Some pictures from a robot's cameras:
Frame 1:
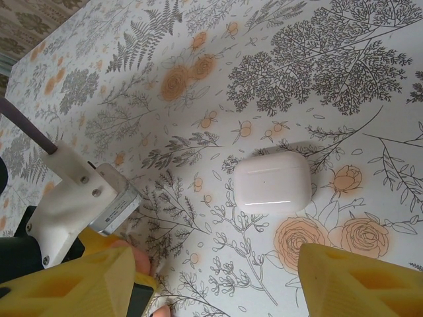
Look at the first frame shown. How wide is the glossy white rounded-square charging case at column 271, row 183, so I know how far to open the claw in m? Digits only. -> 0.057
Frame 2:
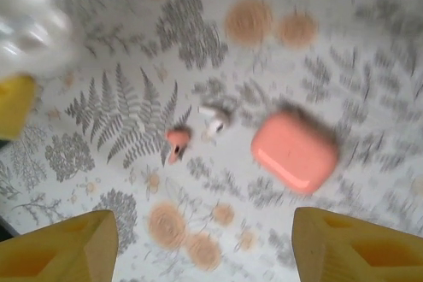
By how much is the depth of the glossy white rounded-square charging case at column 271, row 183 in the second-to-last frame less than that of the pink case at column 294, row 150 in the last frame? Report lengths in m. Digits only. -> 0.051
